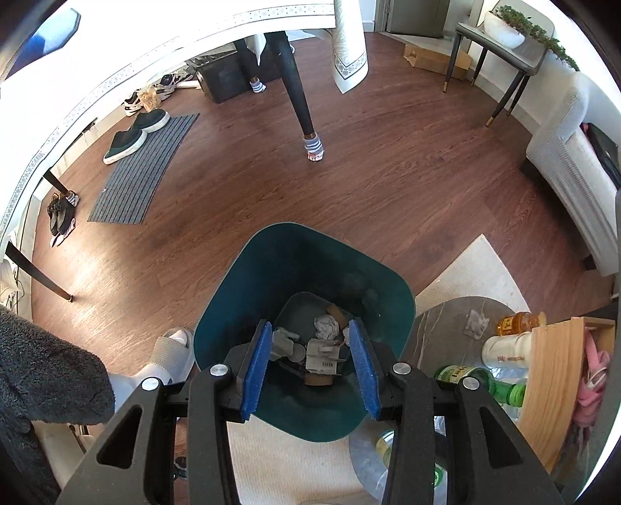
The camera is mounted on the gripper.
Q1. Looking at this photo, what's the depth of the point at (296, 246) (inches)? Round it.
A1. 13 inches

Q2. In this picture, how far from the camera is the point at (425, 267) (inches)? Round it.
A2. 22 inches

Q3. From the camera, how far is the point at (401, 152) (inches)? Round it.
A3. 27 inches

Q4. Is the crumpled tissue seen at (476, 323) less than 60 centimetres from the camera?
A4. yes

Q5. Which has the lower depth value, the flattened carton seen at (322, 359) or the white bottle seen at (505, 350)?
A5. the white bottle

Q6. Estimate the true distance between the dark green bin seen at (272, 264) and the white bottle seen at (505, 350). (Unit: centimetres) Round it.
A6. 43 centimetres

